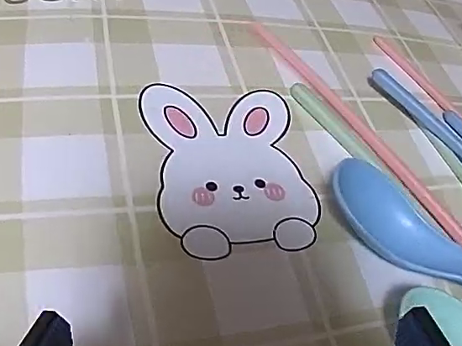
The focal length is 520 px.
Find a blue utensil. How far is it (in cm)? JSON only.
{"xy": [371, 204], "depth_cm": 21.4}
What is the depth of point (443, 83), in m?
0.314
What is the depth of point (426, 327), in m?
0.103
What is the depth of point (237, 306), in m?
0.185
